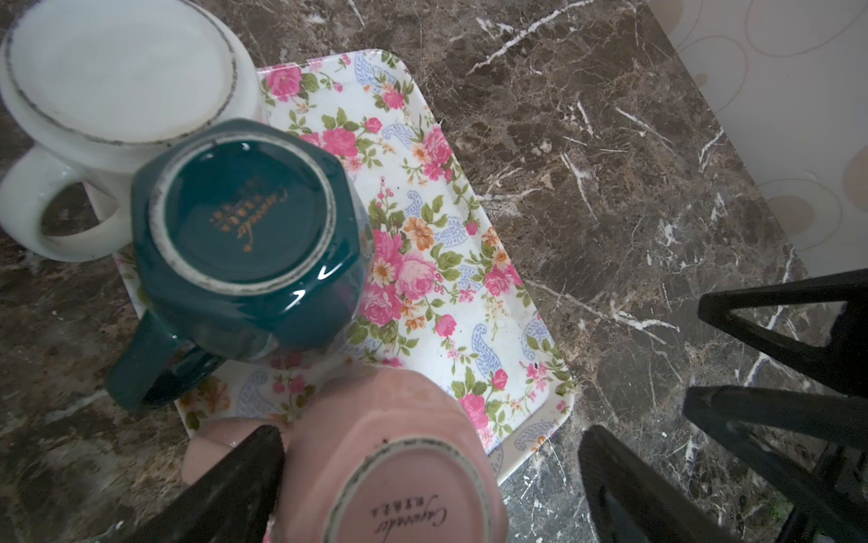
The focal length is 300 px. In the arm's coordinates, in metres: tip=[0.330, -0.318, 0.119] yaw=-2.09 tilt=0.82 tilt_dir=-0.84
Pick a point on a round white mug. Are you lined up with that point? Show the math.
Round white mug: at (117, 70)
Spot straight below the gripper: (373, 410)
Error right in the image ≈ -0.115 m
Error up in the image ≈ 0.122 m
Image right, in the arm's axes = (cos(yaw), sin(yaw)) = (cos(-2.09), sin(-2.09)) = (-0.496, -0.868)
Image up, in the arm's axes = (-sin(yaw), cos(yaw)) = (0.868, -0.496)
Move = error right · image right + error up · image up = -0.115 · (-0.496, -0.868) + 0.122 · (0.868, -0.496) = (0.163, 0.039) m
New position = tip + move = (0.330, -0.318) + (0.163, 0.039) = (0.493, -0.279) m
Distance to move = √(0.163² + 0.039²) = 0.168 m
Lined up (within 0.02 m)? 0.168 ≥ 0.02, so no
